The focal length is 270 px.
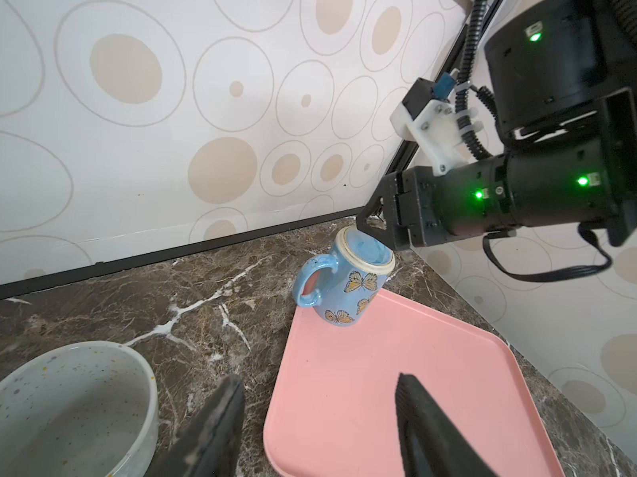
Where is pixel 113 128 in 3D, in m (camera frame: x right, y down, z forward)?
(-0.216, -0.109, 0.282)

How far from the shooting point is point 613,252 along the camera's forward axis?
1.403ft

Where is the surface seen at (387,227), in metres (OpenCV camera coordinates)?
(0.065, -0.010, 0.250)

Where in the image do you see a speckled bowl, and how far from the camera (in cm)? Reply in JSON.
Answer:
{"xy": [57, 408], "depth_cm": 20.3}

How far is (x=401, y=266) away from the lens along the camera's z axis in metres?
0.55

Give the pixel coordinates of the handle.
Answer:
[309,280]

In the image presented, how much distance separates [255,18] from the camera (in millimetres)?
294

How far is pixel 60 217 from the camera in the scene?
0.30 meters

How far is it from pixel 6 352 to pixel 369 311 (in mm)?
408

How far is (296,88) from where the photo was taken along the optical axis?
0.38m

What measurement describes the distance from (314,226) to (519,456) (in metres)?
0.44

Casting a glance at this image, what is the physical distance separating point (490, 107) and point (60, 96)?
0.36 meters

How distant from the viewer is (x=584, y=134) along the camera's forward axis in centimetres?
15.8

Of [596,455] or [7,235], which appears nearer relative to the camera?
[7,235]

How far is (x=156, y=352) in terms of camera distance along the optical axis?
11.29 inches

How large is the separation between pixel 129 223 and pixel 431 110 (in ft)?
1.25

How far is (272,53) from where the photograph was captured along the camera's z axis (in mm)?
330

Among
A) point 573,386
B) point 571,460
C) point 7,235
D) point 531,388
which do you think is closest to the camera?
point 7,235

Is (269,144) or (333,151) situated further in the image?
(333,151)

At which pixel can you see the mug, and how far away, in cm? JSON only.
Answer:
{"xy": [348, 284], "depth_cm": 33.7}
